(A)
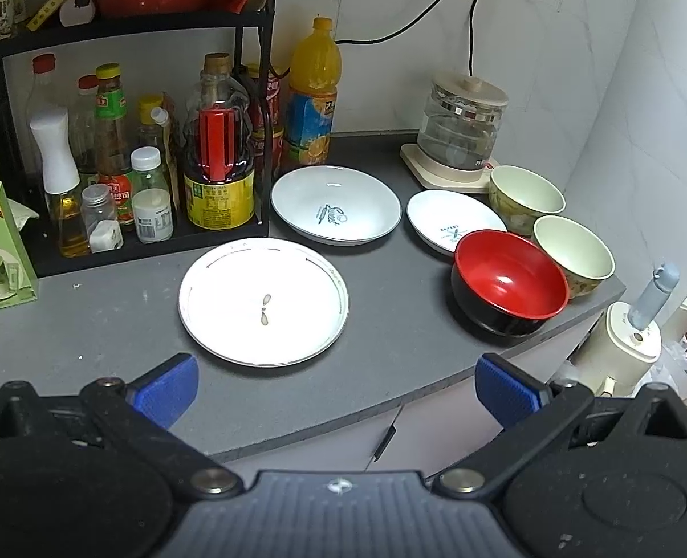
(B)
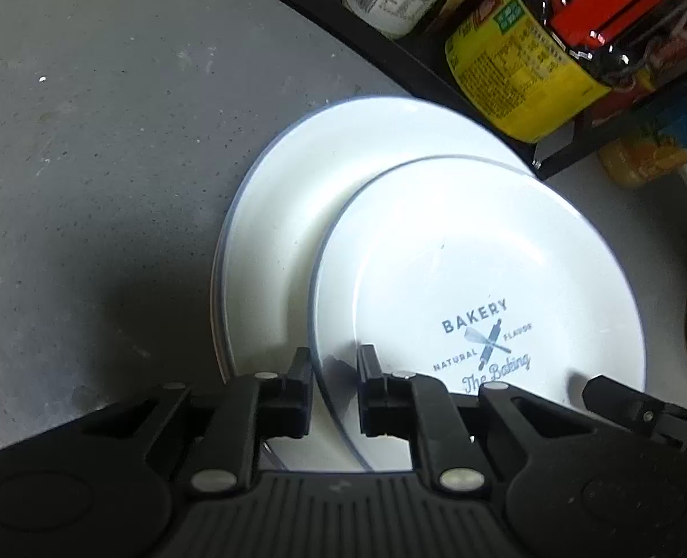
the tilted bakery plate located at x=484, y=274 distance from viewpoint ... 193 mm.
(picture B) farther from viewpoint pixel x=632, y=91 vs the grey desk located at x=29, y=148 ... Pixel x=632, y=91.
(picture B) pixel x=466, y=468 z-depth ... 64 mm.
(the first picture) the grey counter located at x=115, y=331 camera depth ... 452 mm.
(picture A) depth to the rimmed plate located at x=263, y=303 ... 522 mm.
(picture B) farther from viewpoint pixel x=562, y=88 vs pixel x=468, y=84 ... Pixel x=468, y=84.
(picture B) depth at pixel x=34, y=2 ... 167 mm.
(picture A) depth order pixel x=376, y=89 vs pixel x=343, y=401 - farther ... Pixel x=376, y=89.
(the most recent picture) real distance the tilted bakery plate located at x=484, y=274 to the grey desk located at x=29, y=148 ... 230 mm.
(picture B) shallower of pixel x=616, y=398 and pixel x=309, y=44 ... Pixel x=616, y=398.
